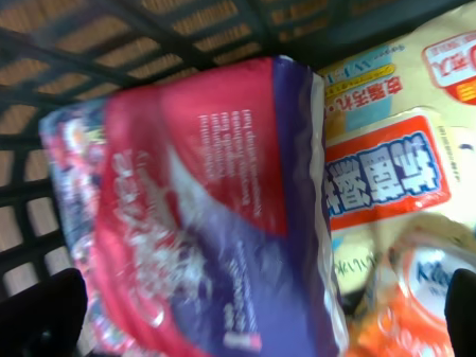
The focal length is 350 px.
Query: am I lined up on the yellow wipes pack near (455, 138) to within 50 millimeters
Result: no
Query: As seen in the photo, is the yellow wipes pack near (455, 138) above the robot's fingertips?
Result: yes
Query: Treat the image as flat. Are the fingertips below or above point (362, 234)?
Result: below
